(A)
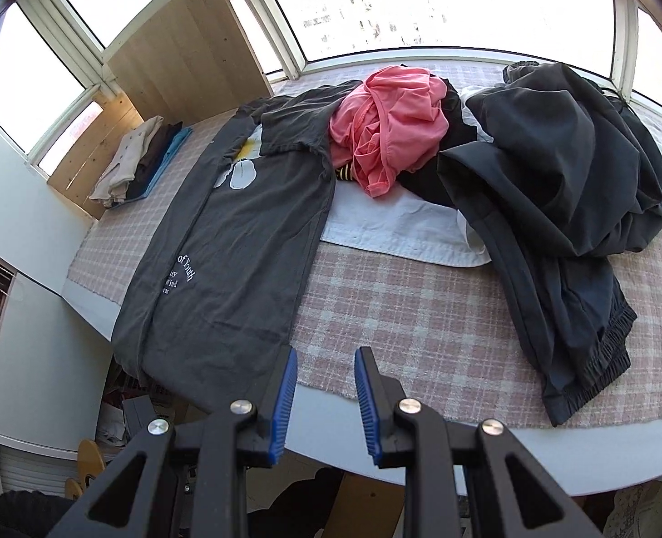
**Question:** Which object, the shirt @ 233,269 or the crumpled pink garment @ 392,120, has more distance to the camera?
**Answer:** The shirt.

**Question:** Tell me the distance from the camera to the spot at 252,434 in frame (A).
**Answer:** 6.7 cm.

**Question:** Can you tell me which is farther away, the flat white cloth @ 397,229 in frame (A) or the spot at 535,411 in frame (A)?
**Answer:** The flat white cloth @ 397,229 in frame (A).

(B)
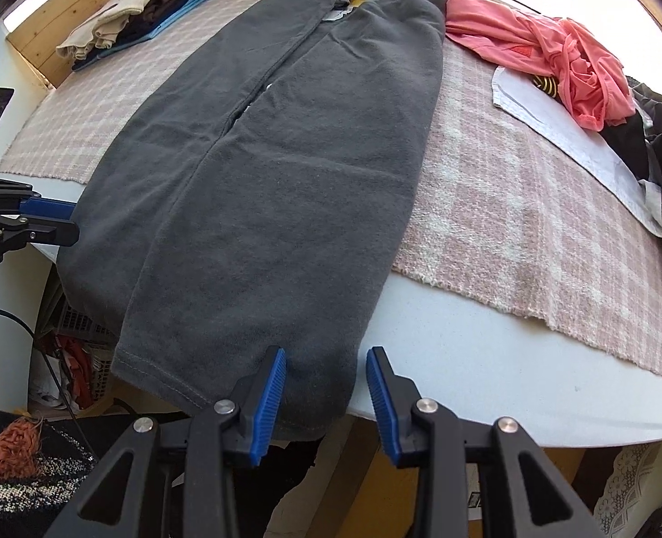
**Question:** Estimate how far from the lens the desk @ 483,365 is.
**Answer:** 12.0 cm.

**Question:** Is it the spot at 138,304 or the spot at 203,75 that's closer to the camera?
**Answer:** The spot at 138,304.

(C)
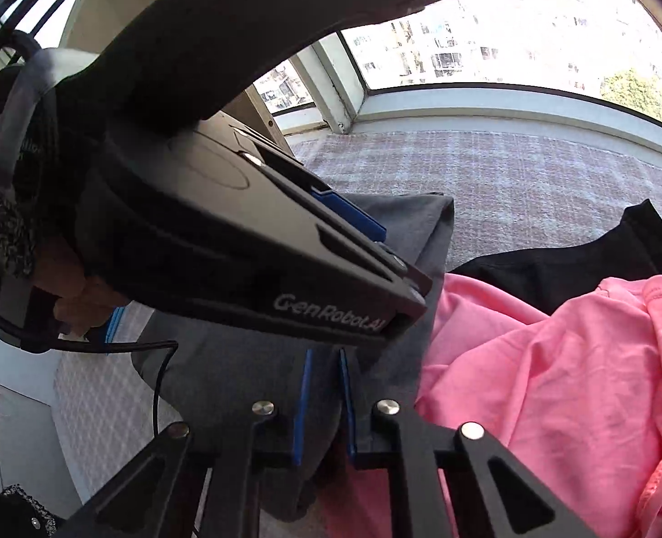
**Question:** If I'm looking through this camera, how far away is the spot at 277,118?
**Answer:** 38.3 cm.

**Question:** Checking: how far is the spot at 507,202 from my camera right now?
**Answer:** 19.0 cm.

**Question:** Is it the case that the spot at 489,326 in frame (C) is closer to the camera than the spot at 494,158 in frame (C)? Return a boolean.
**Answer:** True

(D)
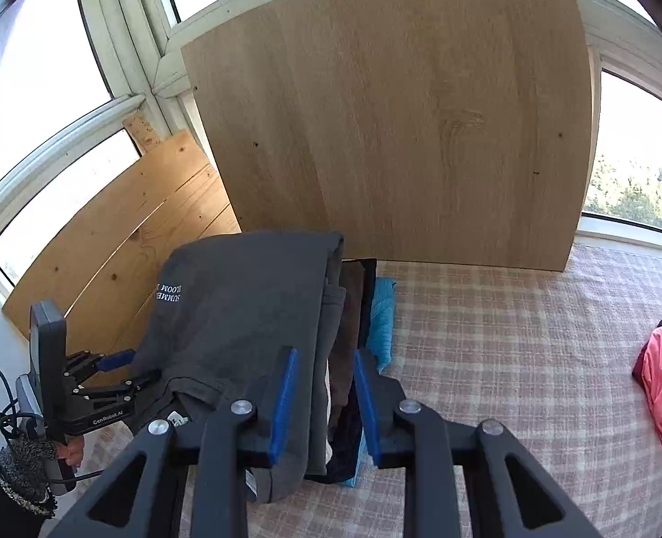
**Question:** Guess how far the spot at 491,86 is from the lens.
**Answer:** 22.2 cm.

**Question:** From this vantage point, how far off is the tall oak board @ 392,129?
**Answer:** 29.7 cm.

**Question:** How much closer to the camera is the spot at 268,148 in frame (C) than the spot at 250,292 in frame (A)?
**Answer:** 21.4 cm.

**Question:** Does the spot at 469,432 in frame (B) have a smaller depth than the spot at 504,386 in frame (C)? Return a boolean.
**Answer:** True

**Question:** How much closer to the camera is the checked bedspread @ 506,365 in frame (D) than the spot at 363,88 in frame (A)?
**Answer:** 8.8 cm.

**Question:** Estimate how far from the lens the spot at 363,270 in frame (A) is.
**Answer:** 28.9 cm.

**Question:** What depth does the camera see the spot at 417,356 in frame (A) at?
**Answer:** 23.1 cm.

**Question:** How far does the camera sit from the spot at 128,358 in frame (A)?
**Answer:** 34.2 cm.

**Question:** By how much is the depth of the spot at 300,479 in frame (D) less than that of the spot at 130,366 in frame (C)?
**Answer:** 13.1 cm.

